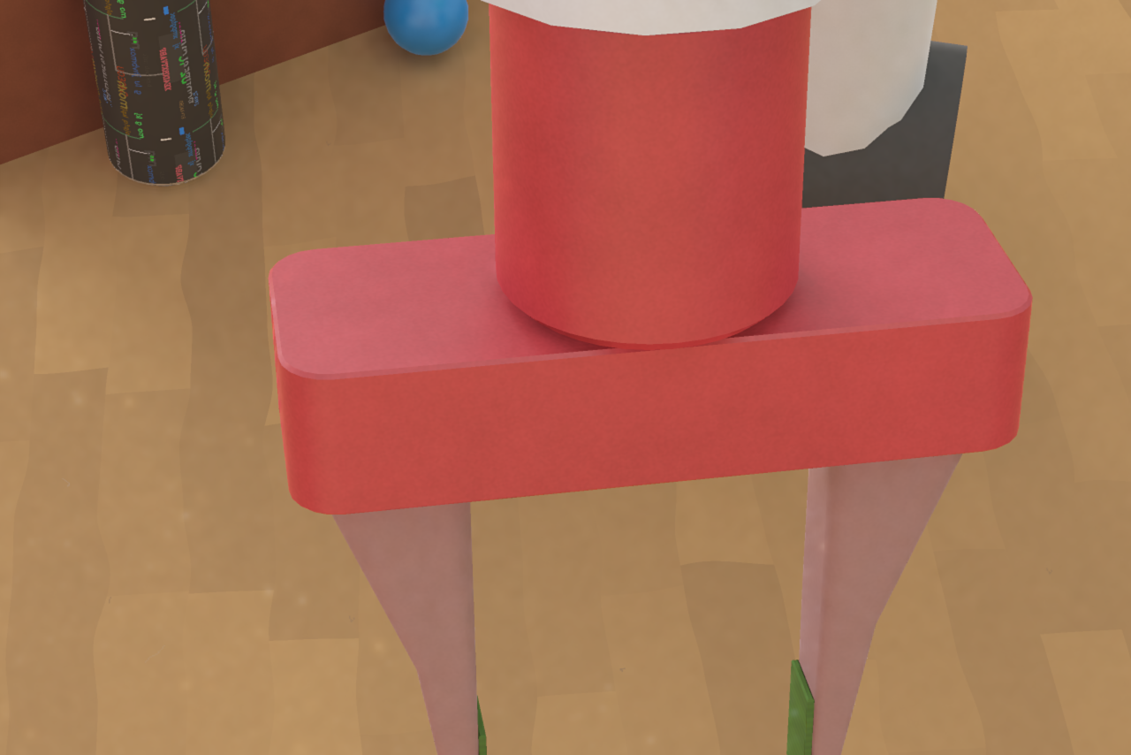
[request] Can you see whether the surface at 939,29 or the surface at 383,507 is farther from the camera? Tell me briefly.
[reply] It would be the surface at 939,29.
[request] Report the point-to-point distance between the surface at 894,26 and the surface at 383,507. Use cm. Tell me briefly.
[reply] My estimate is 50.4 cm.
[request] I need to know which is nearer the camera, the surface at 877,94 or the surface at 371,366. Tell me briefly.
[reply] The closer one is the surface at 371,366.
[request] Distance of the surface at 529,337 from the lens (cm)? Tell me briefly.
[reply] Roughly 43.5 cm from the viewpoint.
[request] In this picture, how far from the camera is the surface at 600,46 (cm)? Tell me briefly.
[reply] Its depth is about 39.9 cm.
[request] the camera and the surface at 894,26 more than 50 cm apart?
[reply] yep
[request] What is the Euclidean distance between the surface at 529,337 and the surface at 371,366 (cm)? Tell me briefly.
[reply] Best guess: 2.9 cm.
